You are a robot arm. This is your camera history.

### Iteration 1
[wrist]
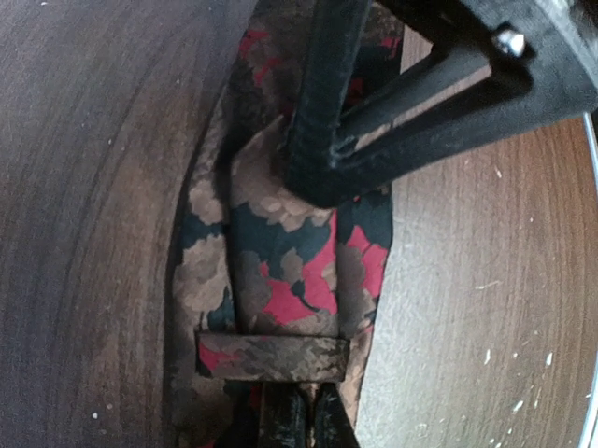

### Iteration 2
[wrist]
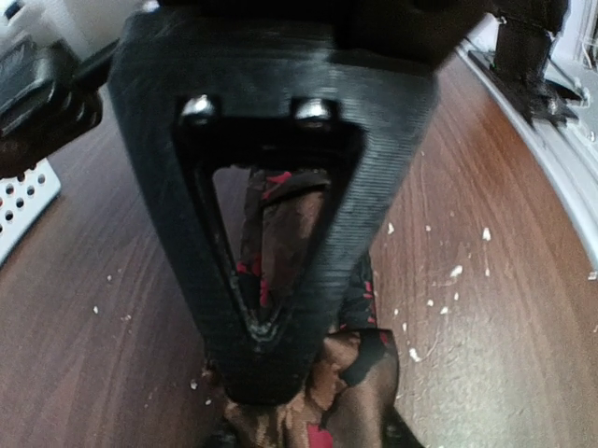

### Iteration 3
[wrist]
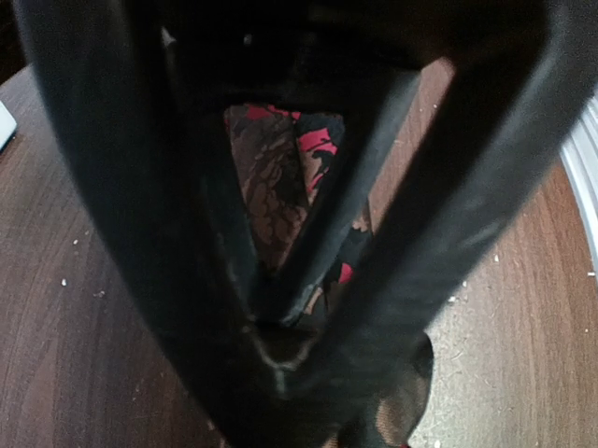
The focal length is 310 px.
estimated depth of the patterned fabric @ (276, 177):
13.1 centimeters
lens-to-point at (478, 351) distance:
11.0 centimeters
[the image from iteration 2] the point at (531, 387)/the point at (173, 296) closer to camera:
The point at (531, 387)
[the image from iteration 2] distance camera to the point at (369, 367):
7.4 centimeters
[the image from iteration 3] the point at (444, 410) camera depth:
10.0 centimeters
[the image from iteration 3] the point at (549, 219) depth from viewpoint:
13.7 centimeters
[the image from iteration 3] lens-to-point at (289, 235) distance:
11.9 centimeters
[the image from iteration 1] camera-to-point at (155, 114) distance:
10.6 centimeters
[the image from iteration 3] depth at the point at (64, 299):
11.7 centimeters
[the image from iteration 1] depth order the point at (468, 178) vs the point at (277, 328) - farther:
The point at (468, 178)
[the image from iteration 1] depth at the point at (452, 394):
11.2 centimeters
